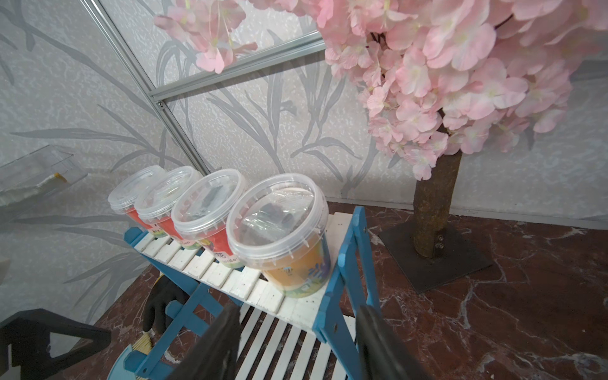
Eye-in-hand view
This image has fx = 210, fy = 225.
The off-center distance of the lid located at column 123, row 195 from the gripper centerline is 8.1in left.
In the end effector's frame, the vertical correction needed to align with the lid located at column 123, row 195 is 1.1in down.
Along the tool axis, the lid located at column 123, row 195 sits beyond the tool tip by 6.2in.
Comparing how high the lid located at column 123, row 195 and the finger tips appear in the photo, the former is higher.
